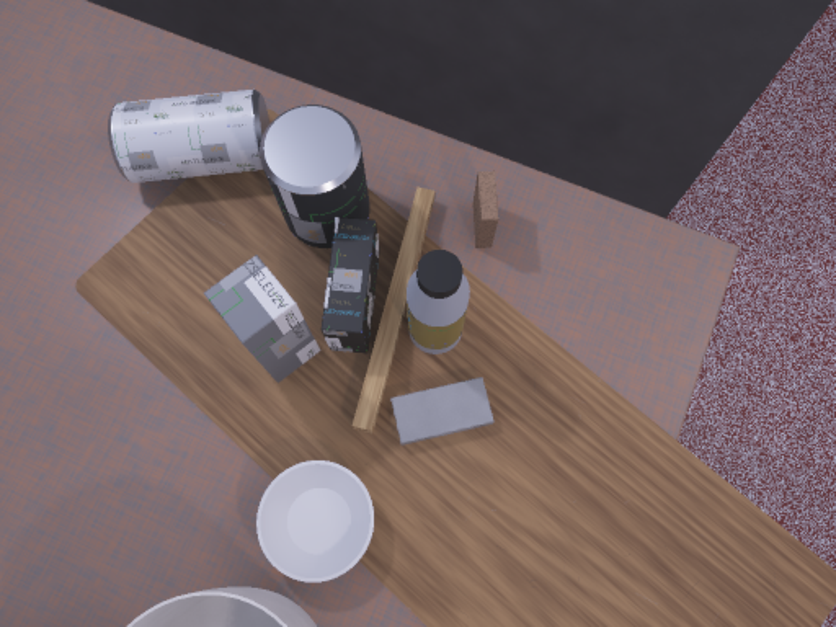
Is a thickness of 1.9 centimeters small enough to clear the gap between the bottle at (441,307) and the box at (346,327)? Yes
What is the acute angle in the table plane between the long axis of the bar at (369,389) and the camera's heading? 14°
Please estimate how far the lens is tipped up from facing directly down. 17°
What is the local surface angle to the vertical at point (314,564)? 39°
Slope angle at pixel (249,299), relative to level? 0°
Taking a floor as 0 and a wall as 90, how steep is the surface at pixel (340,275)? 0°
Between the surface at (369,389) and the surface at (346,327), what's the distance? 6.1 centimeters
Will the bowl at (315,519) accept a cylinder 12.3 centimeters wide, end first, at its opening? No
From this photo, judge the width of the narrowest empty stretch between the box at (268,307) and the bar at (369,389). 4.3 centimeters
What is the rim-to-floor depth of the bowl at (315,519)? 2.1 centimeters
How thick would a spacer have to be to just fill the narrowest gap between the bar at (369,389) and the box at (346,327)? 0.5 centimeters
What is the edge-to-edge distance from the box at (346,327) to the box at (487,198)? 8.2 centimeters
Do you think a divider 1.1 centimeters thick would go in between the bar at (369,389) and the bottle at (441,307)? No
